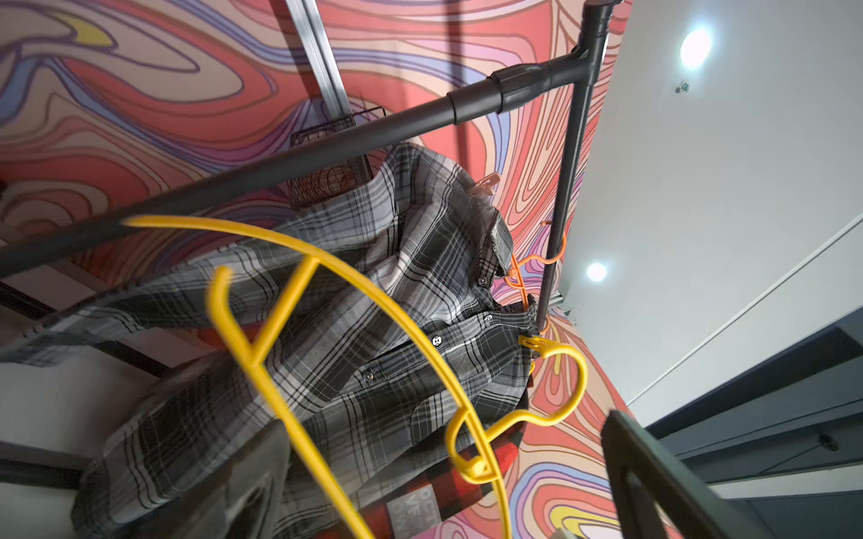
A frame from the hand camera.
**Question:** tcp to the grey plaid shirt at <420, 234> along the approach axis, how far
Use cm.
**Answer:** 27.1 centimetres

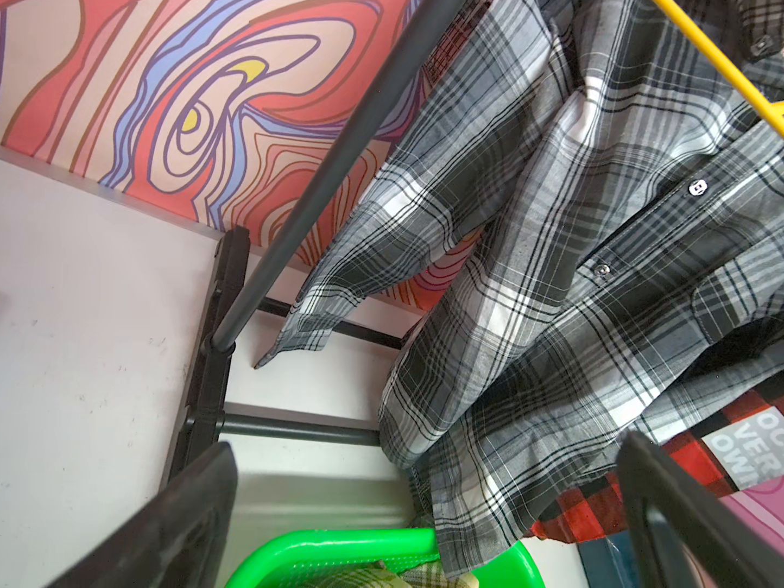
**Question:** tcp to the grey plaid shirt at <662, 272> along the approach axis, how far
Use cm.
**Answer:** 21.6 centimetres

